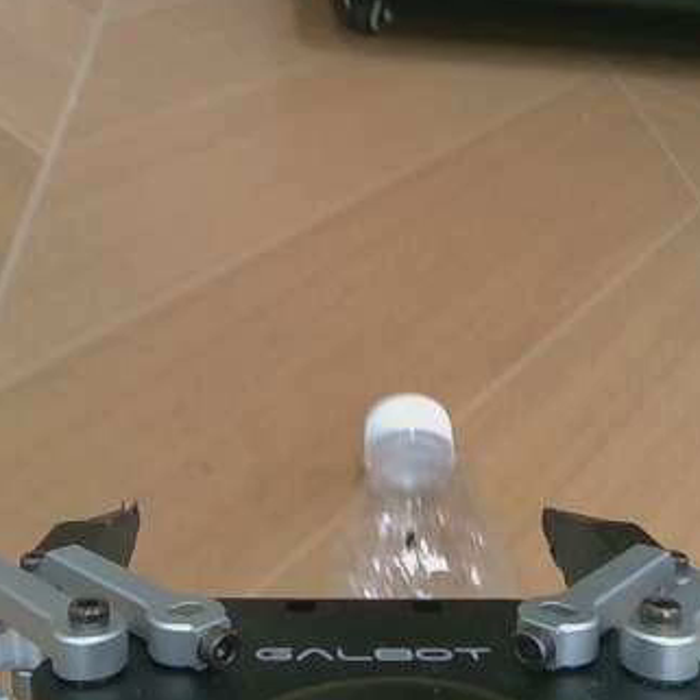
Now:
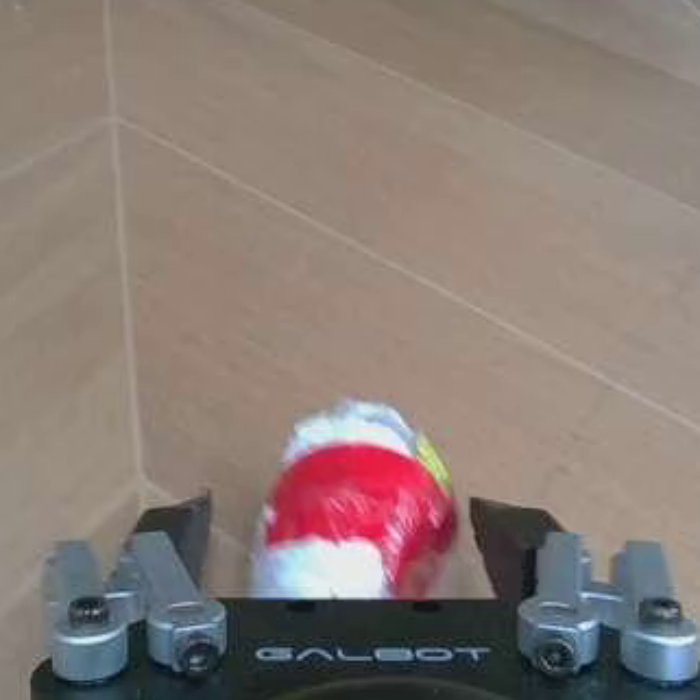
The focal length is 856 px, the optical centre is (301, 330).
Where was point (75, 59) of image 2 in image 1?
[650, 160]
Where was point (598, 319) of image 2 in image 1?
out of view
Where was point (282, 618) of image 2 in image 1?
on the gripper
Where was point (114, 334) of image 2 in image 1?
out of view
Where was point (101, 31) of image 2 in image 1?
[654, 138]
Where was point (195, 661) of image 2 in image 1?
moved
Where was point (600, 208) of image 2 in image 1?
out of view
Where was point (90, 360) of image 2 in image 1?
out of view
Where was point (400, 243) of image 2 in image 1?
out of view
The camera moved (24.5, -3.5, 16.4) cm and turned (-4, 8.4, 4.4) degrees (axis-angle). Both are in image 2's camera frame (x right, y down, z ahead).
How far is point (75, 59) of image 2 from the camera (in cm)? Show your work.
Same point in image 1: (650, 160)
Lens distortion: small
Corrected for the turn = (650, 160) rotated by (4, -8.4, -4.4) degrees = (500, 85)
Parallax in x = 500 - 75 = 425 px
Pixels from centre = 500 - 301 = 199 px
Depth = (focal length * move right - pixels from centre * move ahead) / parallax = (856 * 24.5 - 199 * 16.4) / 425 = (20972 - 3263.6) / 425 = 17708.4 / 425 = 41.7 cm
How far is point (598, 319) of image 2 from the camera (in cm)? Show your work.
Same point in image 1: out of view, so can't triangulate
Depth by eye ≈ 33.2 cm
